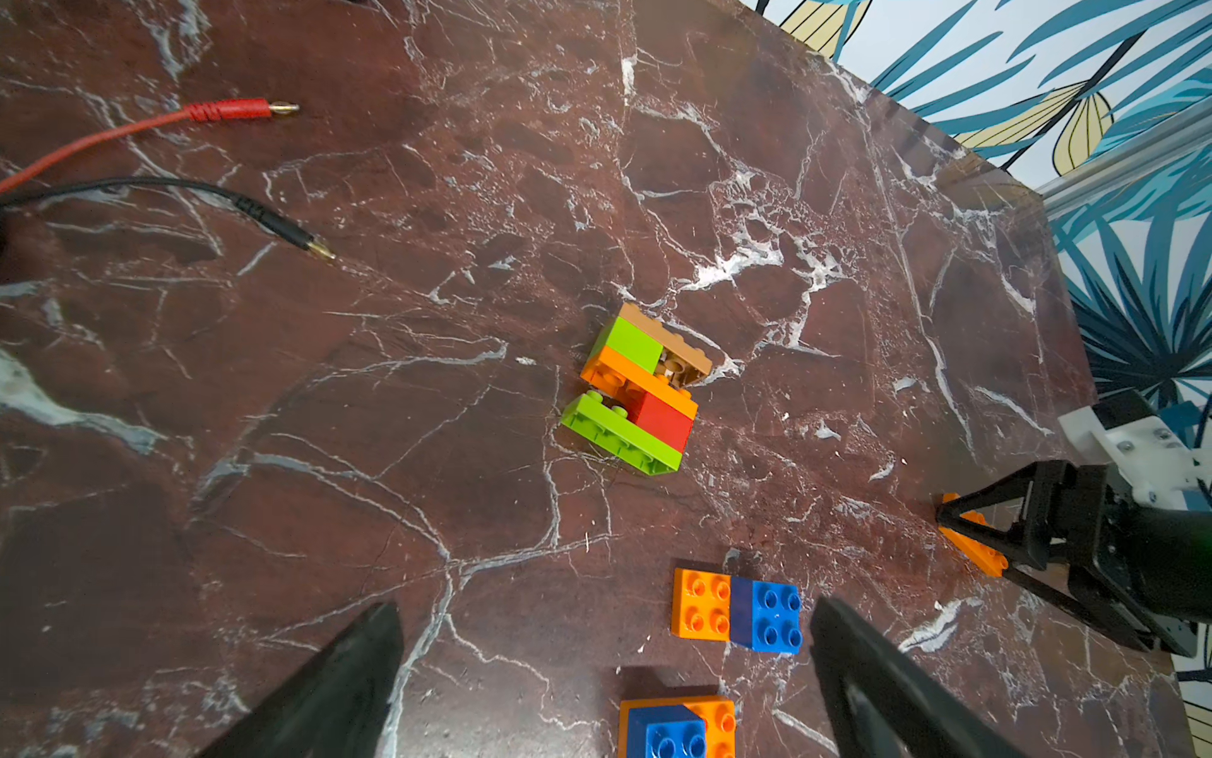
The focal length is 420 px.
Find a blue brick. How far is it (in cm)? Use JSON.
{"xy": [767, 604], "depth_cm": 22.9}
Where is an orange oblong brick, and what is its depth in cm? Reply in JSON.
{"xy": [612, 372], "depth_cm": 23.9}
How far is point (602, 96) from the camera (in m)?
0.32
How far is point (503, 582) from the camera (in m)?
0.21
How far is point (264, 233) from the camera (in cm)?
20.6
